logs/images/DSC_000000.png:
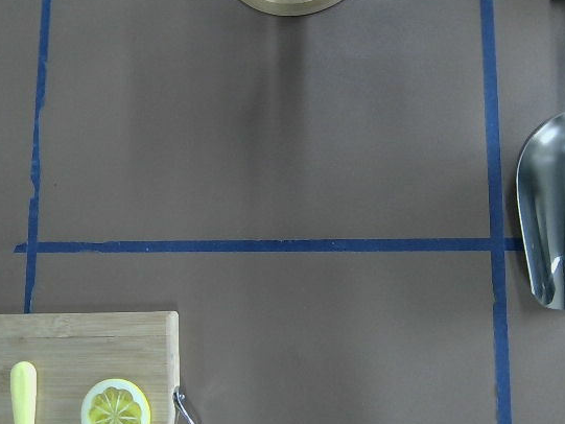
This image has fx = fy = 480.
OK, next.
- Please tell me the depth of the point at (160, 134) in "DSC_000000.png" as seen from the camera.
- 432 mm.
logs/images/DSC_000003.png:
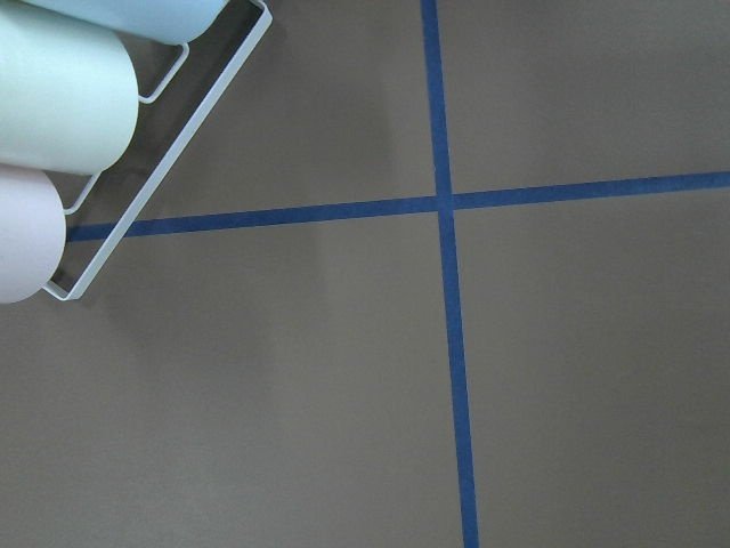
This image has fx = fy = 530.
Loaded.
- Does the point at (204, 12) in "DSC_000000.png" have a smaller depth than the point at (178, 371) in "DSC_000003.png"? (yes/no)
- No.
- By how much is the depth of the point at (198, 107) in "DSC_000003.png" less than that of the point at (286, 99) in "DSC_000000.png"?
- 88 mm.
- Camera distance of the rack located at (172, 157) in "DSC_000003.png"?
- 336 mm.
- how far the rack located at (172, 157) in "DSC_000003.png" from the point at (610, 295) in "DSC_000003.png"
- 290 mm.
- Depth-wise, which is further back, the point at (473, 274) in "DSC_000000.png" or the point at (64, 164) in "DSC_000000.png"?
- The point at (64, 164) in "DSC_000000.png".
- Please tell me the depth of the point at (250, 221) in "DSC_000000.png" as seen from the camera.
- 413 mm.
